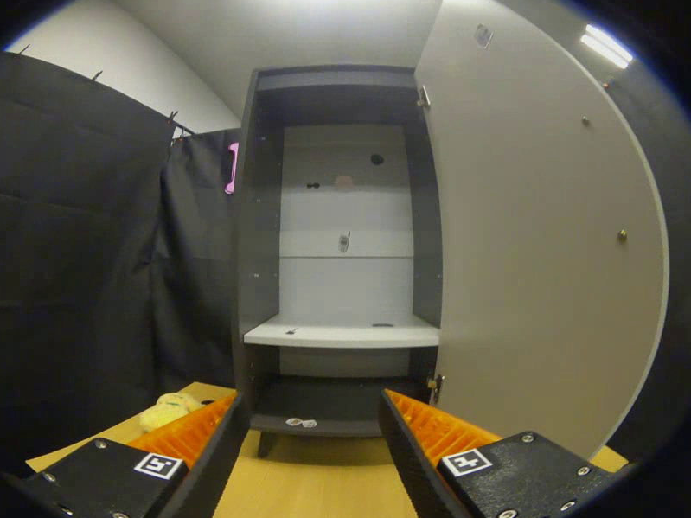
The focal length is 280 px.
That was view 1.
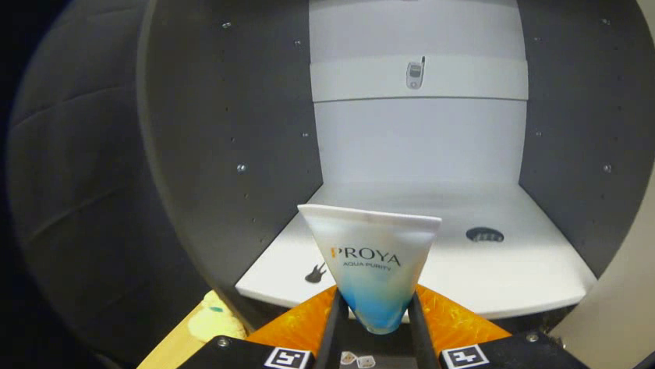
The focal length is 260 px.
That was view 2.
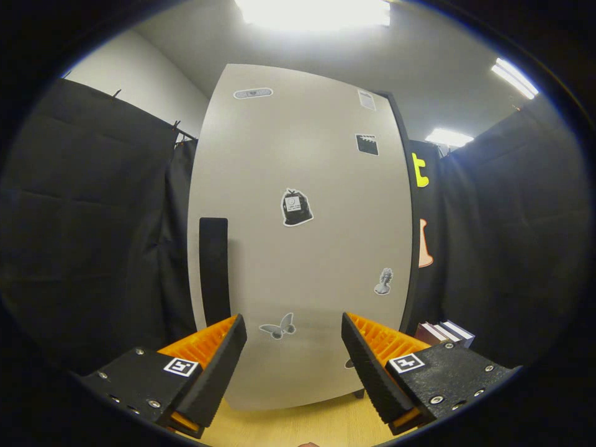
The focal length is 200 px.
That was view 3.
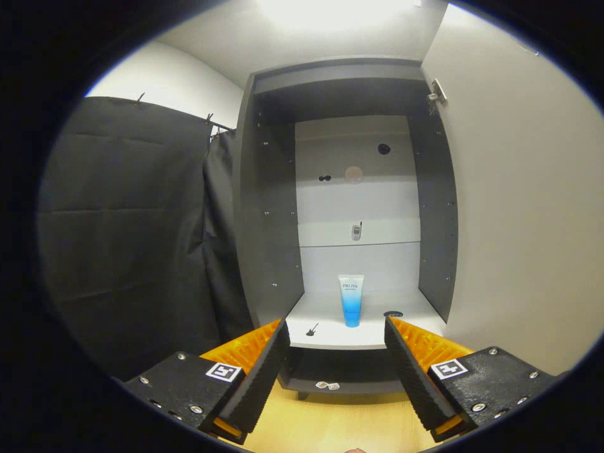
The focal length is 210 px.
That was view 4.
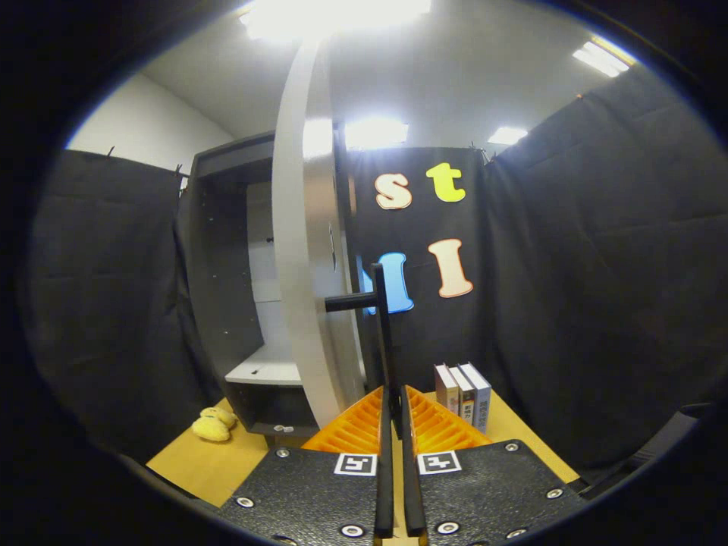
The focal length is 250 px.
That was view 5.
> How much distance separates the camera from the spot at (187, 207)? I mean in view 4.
98.1cm
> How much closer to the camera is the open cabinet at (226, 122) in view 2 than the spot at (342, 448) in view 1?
25.9cm
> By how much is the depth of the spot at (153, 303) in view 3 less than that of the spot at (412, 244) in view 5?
42.2cm
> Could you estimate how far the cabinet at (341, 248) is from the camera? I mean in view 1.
71.8cm
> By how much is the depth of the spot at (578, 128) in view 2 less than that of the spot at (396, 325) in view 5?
99.3cm
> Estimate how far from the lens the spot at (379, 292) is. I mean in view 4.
51.6cm
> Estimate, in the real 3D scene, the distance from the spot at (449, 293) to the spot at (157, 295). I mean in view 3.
157.5cm
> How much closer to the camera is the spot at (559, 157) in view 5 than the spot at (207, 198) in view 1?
45.0cm
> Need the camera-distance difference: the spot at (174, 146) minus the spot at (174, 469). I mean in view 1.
106.3cm
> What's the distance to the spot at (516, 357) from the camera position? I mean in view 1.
22.4cm
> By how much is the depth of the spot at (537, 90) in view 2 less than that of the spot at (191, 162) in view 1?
85.6cm
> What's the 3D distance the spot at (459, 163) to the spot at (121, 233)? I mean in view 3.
194.3cm
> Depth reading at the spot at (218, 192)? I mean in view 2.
21.4cm
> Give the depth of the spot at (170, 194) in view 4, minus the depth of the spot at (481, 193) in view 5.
-29.1cm
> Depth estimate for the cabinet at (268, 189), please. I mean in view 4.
41.7cm
